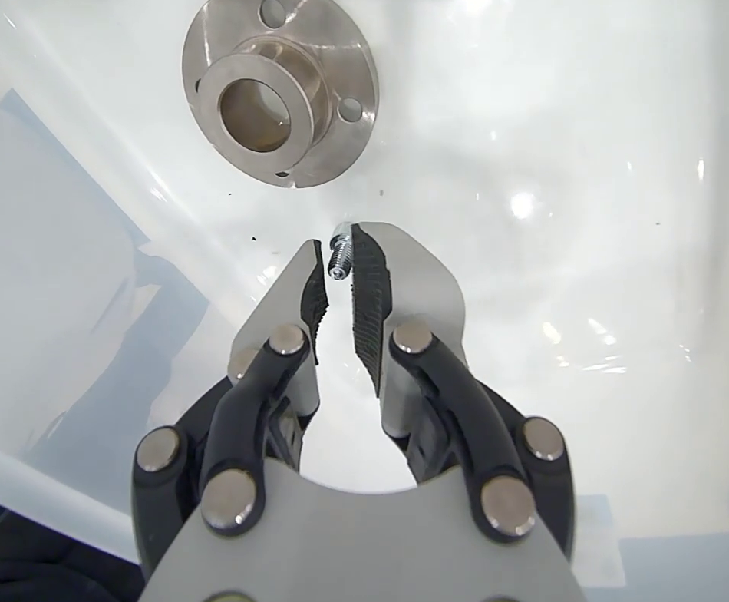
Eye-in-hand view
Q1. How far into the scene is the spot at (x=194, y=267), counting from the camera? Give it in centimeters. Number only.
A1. 16.7

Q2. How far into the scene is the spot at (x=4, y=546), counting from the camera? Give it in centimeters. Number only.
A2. 64.2

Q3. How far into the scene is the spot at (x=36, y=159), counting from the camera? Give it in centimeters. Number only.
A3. 13.6

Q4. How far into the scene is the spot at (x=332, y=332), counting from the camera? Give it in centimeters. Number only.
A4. 18.9

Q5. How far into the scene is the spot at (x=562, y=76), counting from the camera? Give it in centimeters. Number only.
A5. 8.8

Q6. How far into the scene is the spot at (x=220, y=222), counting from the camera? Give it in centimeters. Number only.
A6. 14.5

